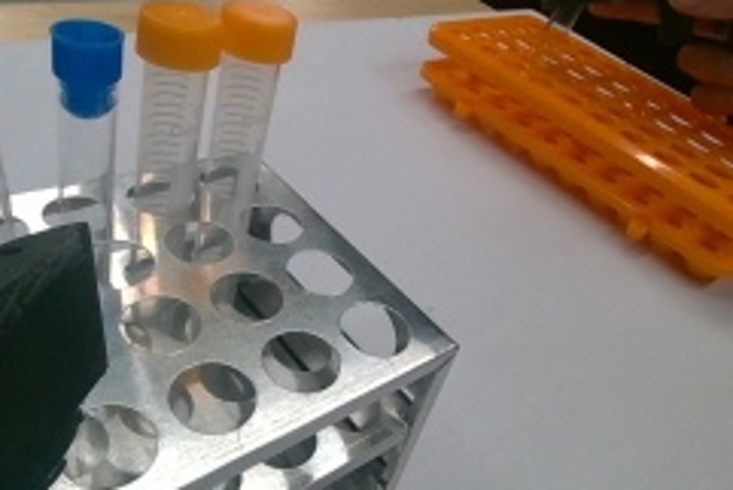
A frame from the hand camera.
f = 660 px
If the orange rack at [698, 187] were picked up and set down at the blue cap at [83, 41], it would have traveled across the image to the left.
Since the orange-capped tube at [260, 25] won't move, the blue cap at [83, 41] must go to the right in the image to meet it.
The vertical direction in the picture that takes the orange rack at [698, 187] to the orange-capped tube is up.
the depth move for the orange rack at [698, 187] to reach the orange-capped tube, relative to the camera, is closer
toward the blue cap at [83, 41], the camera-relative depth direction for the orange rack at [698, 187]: closer
